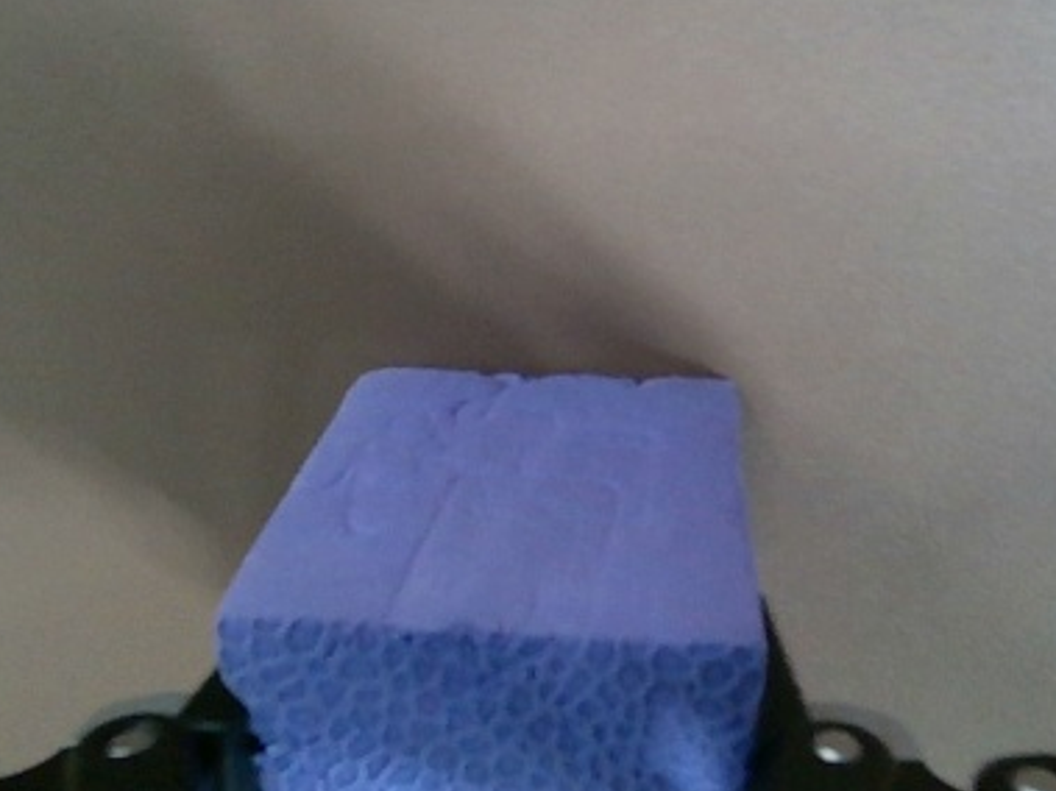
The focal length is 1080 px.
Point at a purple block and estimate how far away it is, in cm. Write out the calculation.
Location: (497, 633)
Endpoints: (221, 646), (762, 646)
Span in pixels = 762 - 221 = 541 px
Real span: about 5.8 cm
Depth = focal length * real span / span in pixels = 1080 * 5.8 / 541 = 11.6 cm
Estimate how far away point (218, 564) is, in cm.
18.8
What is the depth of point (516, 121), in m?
0.152
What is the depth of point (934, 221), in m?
0.152
